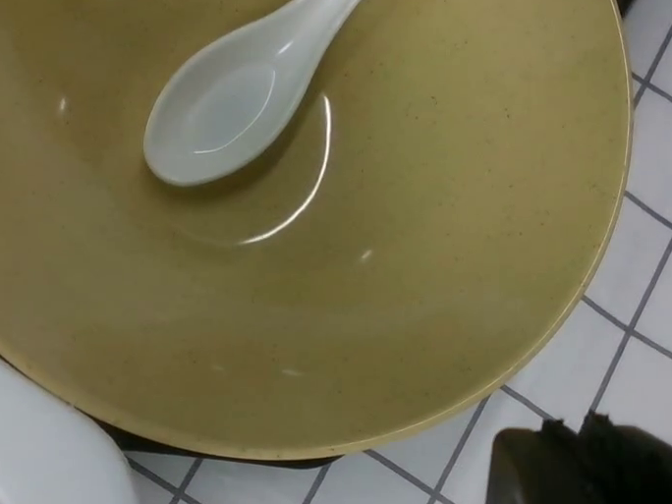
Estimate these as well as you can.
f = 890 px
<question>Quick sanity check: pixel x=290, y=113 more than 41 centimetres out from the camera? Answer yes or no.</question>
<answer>no</answer>
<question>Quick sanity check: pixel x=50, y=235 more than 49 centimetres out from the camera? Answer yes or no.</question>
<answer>no</answer>
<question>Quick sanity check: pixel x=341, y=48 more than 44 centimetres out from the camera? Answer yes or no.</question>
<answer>no</answer>
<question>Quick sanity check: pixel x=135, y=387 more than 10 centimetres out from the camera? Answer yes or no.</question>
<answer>yes</answer>
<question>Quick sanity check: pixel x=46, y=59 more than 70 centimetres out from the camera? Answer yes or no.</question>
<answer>no</answer>
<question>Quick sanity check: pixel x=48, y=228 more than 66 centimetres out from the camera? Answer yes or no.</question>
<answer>no</answer>
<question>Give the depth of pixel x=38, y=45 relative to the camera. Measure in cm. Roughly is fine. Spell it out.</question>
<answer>twenty-nine centimetres</answer>
